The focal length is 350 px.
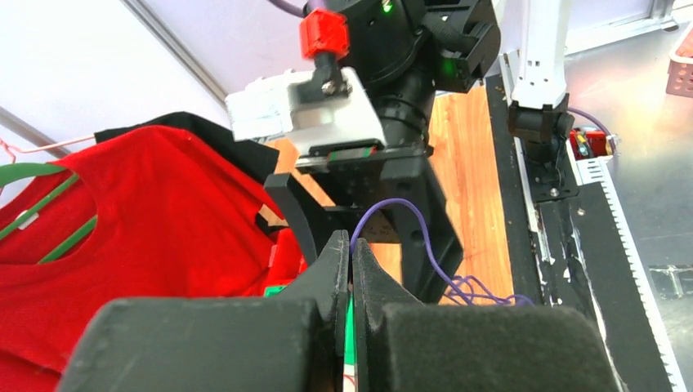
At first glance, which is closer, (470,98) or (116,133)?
(116,133)

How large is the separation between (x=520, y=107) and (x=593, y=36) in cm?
37.3

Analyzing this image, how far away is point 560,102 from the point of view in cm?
49.6

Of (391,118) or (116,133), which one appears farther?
(116,133)

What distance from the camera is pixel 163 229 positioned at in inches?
22.96

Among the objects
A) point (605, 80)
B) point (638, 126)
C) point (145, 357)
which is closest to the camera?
point (145, 357)

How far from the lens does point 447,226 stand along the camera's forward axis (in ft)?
0.72

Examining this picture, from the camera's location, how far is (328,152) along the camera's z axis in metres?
0.21

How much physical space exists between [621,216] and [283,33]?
2.541 ft

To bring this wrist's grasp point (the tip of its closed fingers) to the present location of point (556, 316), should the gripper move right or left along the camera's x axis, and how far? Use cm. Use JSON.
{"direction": "right", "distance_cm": 2.1}

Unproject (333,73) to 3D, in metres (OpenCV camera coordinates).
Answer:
(-0.010, -0.061, 0.171)

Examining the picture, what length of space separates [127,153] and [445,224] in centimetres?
48.3

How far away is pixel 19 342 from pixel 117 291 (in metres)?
0.13

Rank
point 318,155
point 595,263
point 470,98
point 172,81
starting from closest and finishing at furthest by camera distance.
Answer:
point 318,155
point 595,263
point 470,98
point 172,81

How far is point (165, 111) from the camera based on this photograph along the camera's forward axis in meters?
0.84

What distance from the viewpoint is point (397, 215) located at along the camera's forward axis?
0.19 meters

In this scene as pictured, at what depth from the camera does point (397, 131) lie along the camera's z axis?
0.23 metres

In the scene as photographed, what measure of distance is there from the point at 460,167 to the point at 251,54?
597 mm

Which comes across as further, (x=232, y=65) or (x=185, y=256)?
(x=232, y=65)

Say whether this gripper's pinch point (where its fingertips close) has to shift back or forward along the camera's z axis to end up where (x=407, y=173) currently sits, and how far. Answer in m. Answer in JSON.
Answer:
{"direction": "forward", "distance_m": 0.026}

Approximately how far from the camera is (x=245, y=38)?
2.808 ft

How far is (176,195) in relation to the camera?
0.57 meters

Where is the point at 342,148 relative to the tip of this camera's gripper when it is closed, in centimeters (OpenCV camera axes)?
(-0.6, -4.9, 5.9)

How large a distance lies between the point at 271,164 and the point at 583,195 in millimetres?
526

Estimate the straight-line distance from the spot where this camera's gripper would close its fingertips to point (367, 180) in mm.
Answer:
66

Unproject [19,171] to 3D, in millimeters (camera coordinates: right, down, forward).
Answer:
(-422, -36, 442)

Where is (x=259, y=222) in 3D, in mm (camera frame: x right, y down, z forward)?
(-180, 44, 681)
